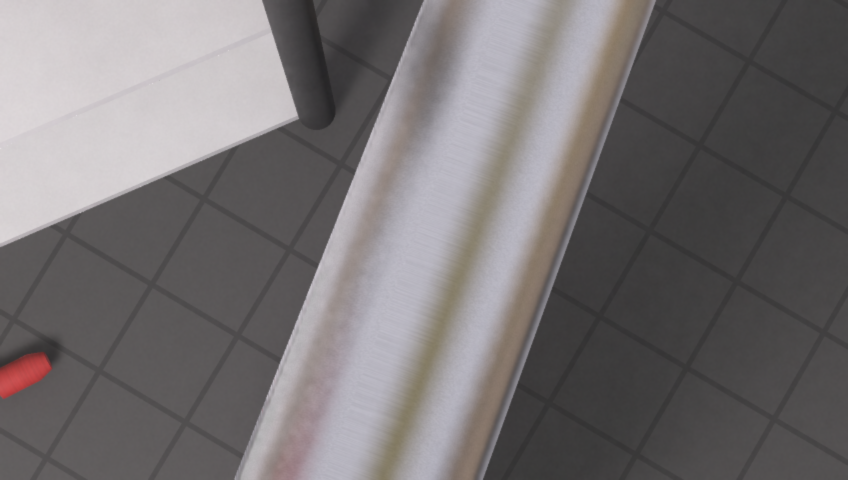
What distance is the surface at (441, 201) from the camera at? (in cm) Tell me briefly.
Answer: I'd say 67.0cm.
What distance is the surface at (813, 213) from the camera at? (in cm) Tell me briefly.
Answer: I'd say 103.6cm.
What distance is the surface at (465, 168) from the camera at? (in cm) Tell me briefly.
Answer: I'd say 67.3cm.
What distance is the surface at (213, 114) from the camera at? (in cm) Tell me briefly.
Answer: I'd say 103.1cm.
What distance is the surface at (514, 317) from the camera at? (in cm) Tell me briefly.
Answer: I'd say 67.4cm.
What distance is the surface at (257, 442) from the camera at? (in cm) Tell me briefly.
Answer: I'd say 66.4cm.
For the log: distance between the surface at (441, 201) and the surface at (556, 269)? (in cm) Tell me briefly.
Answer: About 4.9cm, straight-line.
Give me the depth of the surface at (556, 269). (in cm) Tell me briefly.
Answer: It's roughly 69.7cm from the lens.
